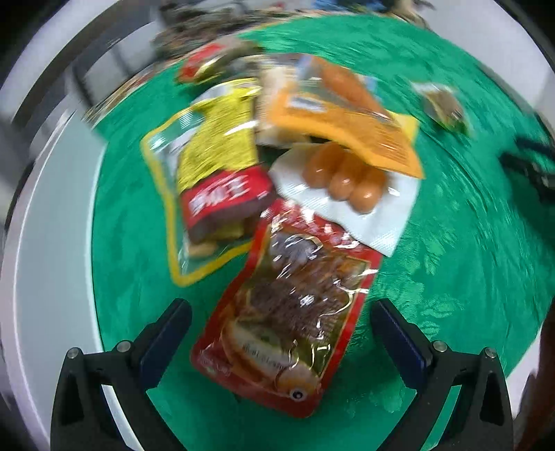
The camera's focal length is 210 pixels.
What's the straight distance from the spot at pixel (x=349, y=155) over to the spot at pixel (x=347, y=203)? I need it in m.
Close to 0.034 m.
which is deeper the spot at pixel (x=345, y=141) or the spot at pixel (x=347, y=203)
Farther: the spot at pixel (x=347, y=203)
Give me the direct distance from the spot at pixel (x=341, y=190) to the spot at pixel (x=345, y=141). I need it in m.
It's about 0.031 m.
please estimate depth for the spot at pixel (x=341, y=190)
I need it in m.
Roughly 0.128 m from the viewpoint.
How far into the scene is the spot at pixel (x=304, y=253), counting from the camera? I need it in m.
It's about 0.127 m away.
